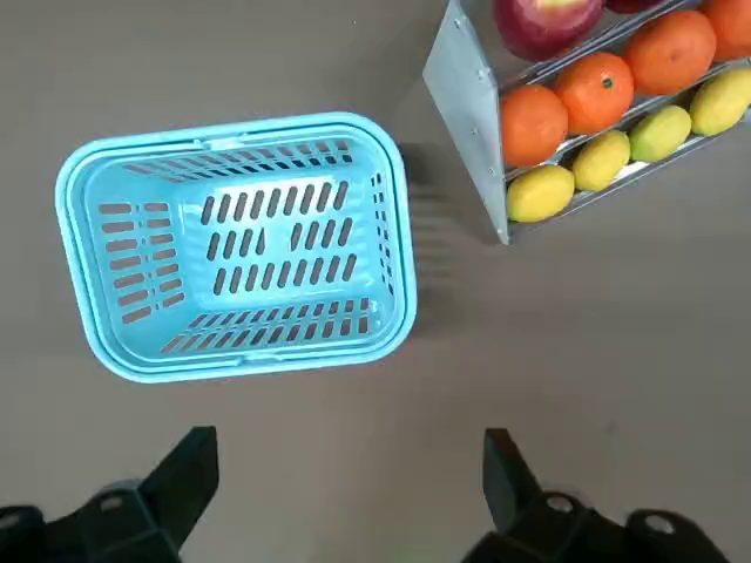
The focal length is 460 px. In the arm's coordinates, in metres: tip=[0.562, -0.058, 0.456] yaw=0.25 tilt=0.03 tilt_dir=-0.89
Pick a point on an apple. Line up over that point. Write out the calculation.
Apple: pixel (538, 29)
Where the gripper would land: (372, 272)
Offset right in the picture ≈ 0.122 m
Offset up in the picture ≈ 0.203 m
Picture right, in the arm's axes = (cos(yaw), sin(yaw)) = (cos(0.25), sin(0.25)) = (0.969, 0.247)
Picture up, in the arm's axes = (-sin(yaw), cos(yaw)) = (-0.247, 0.969)
Move = offset right * picture right + offset up * picture up = 0.122 * (0.969, 0.247) + 0.203 * (-0.247, 0.969) = (0.068, 0.227) m
Target = tip + move = (0.562, -0.058) + (0.068, 0.227) = (0.630, 0.169) m
Length of the move = sqrt(0.068^2 + 0.227^2) = 0.237 m
Already lined up (within 0.02 m)? 0.237 >= 0.02, so no
